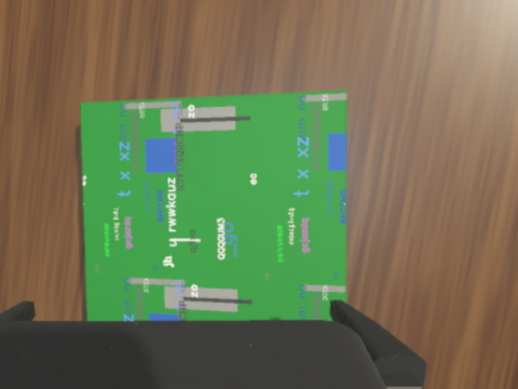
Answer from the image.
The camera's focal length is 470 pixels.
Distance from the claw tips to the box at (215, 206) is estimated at 6 cm.
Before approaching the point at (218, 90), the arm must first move 1 cm right and 7 cm up.
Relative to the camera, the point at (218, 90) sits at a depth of 24 cm.
